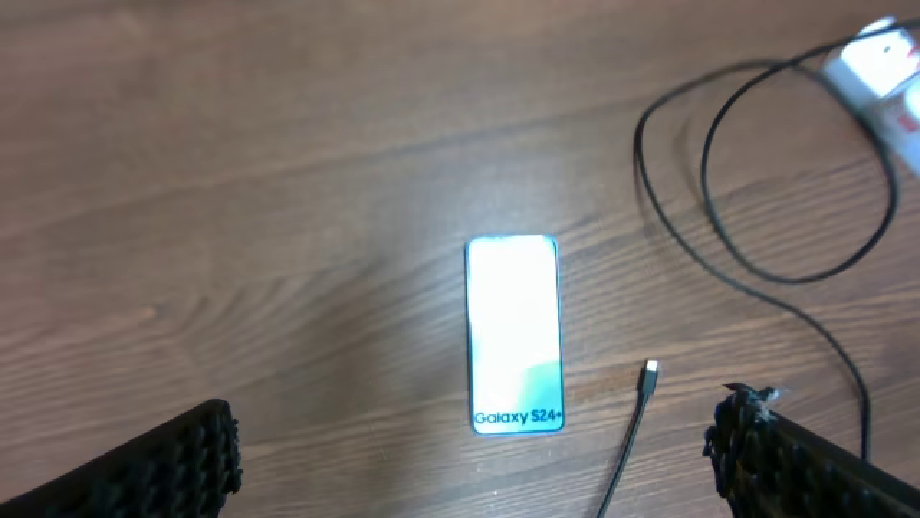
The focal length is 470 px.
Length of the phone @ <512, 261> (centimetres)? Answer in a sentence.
Measured end to end, the phone @ <512, 261> is approximately 15.9 cm.
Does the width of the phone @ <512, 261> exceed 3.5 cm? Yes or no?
Yes
